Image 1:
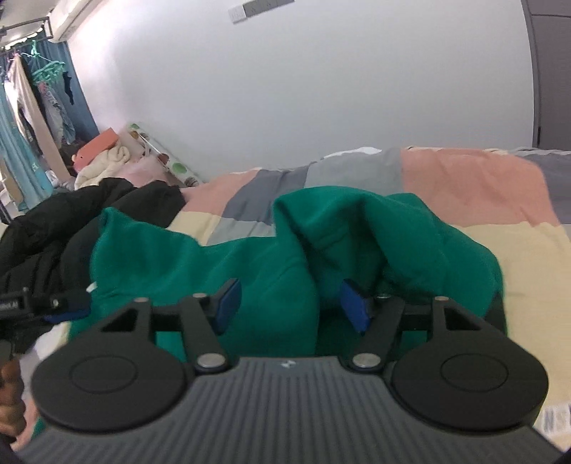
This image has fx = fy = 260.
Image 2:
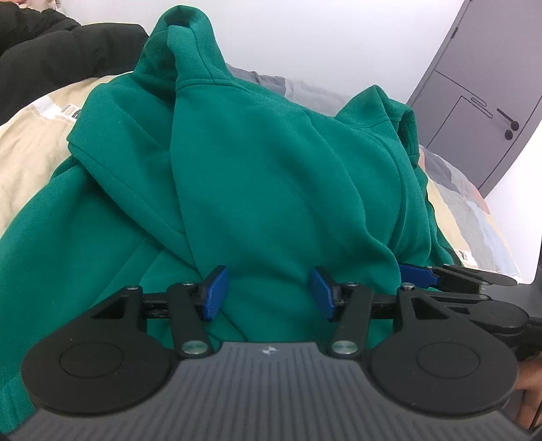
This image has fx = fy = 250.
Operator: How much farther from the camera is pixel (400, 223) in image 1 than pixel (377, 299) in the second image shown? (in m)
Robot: 0.06 m
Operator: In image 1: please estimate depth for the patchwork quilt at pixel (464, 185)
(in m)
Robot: ~0.30 m
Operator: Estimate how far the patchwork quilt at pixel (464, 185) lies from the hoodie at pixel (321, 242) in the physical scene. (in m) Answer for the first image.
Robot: ~0.26 m
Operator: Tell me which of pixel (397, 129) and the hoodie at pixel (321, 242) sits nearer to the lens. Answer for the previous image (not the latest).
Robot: The hoodie at pixel (321, 242)
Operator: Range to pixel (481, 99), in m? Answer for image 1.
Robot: ~1.03 m
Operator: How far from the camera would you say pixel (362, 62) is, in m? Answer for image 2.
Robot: ~1.33 m
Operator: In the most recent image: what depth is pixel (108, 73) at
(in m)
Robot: ~0.32 m
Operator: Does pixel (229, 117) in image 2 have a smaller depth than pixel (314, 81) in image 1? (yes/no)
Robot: Yes
